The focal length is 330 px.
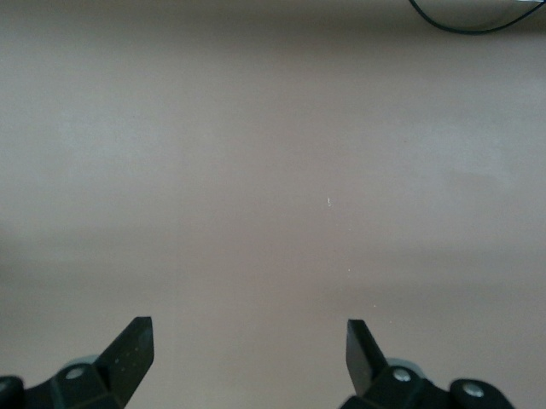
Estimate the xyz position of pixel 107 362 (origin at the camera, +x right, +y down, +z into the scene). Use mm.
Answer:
(-58, 54, 113)

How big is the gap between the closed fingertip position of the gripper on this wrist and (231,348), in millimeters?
468

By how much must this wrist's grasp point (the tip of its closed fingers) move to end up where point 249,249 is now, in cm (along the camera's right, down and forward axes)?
(-3.3, 1.5, 40.8)

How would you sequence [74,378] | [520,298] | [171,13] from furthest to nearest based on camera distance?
[520,298], [171,13], [74,378]

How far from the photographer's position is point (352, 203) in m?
0.568

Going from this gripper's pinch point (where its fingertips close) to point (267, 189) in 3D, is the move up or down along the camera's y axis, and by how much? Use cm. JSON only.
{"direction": "up", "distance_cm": 8.7}

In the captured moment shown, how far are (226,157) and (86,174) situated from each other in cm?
24.1

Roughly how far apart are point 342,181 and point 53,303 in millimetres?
549

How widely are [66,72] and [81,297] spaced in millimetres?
387

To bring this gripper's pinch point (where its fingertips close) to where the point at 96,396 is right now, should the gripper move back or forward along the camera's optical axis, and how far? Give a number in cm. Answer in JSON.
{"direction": "back", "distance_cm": 7.2}

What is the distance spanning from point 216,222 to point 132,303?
8.15 inches

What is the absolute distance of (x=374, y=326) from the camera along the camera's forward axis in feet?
1.916

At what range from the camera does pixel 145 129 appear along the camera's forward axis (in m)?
0.555

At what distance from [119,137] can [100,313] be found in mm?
311

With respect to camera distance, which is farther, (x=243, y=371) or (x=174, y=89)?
(x=243, y=371)

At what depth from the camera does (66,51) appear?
1.786 feet

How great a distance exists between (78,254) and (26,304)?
0.432ft

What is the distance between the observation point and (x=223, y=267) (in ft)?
1.881

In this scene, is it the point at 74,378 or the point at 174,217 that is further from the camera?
the point at 174,217

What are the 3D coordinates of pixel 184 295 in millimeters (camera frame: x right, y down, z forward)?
(-158, 157, 576)

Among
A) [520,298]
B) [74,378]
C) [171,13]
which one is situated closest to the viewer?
[74,378]

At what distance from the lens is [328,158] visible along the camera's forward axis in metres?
0.562

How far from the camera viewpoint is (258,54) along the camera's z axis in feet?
1.798

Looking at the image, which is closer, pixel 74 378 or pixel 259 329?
pixel 74 378

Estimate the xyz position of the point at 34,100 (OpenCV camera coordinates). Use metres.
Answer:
(-0.405, -0.177, 0.550)

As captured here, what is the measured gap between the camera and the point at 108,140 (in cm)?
55.6

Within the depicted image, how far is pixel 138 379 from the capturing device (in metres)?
0.135
